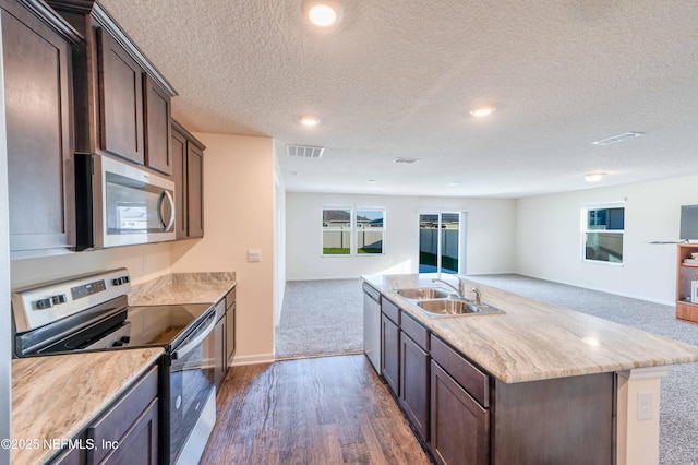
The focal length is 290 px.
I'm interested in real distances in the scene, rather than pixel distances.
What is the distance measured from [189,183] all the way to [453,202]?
750 cm

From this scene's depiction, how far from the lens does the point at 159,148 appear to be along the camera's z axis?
1855 mm

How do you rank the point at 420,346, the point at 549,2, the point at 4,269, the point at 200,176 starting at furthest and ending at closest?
the point at 200,176
the point at 420,346
the point at 549,2
the point at 4,269

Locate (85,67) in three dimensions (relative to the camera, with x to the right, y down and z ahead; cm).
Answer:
(-114, -72, 126)

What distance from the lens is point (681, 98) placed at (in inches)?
81.2

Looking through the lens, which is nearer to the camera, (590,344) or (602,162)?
(590,344)

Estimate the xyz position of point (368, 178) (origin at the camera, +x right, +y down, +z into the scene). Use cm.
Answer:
(36, -102, 546)

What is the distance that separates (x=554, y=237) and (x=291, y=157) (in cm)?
725

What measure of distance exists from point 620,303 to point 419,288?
5245 millimetres

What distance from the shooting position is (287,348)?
135 inches

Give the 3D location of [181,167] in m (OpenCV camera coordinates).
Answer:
(-1.40, -0.54, 2.41)

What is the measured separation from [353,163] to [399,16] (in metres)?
2.93

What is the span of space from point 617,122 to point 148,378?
151 inches

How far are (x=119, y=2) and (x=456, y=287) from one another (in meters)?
2.76

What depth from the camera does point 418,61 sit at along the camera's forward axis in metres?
1.64

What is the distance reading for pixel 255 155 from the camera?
3.04m

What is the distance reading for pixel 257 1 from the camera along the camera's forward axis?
48.1 inches

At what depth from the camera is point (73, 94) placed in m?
1.23

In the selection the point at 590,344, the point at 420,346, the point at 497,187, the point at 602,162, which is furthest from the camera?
the point at 497,187

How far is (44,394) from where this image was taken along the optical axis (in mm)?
1008

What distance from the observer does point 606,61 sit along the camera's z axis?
162 cm

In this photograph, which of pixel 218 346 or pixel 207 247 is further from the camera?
pixel 207 247

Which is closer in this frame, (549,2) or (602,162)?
(549,2)
